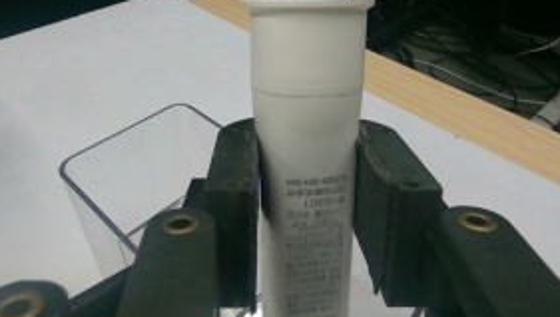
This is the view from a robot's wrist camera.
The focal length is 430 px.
distance the white tube located at (307, 182) and the point at (539, 134)
Round it. Reply in plain English. -> Going straight from the white tube located at (307, 182) to the point at (539, 134) covers 0.4 metres.
Camera-to-white tube located at (307, 182) range? Round it. Reply in plain English. -> Measured from the camera, the white tube located at (307, 182) is 0.1 metres away.
Please report the distance between the lens and the point at (385, 14). Round it. Reply in plain English. -> The distance from the camera to the point at (385, 14) comes out to 1.8 metres.
By what amount is the point at (521, 58) deeper than the point at (321, 286)? Round it. Reply in plain English. -> Relative to the camera, the point at (521, 58) is deeper than the point at (321, 286) by 1.6 metres.
Is the distance from the camera to the point at (539, 134) greater than the distance to the point at (403, 22)? Write 1 for yes and 0 for no. -> 0
Is the distance from the camera to the point at (445, 14) smaller than the distance from the camera to the point at (551, 124)? Write 1 for yes and 0 for no. -> 0
